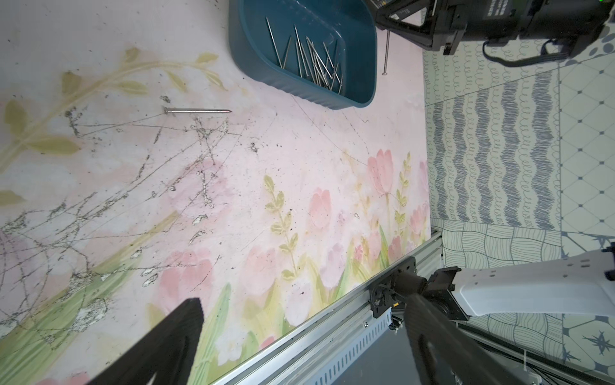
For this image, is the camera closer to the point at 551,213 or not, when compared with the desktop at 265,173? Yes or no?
No
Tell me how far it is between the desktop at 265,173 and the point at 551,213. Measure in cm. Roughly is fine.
Roughly 70 centimetres
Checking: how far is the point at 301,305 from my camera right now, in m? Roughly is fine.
Roughly 0.35 metres
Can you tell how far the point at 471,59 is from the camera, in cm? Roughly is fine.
Roughly 61 centimetres
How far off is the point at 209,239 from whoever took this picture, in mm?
Roughly 263 millimetres
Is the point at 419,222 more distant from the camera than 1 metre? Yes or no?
No
